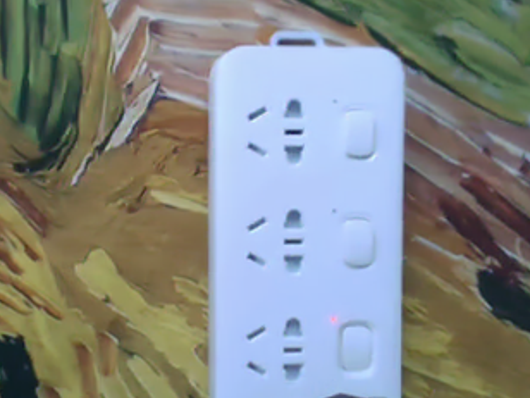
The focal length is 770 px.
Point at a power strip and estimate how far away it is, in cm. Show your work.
Position in the image: (308, 99)
Endpoints: (210, 232), (401, 233)
Apparent size = sqrt((401 - 210)^2 + (233 - 232)^2) = 191 px
Physical size ≈ 7.3 cm
Depth = focal length * physical size / apparent size = 770 * 7.3 / 191 = 29.4 cm
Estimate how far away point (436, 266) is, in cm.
32.9
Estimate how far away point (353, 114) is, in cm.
29.0
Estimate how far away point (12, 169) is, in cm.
30.6
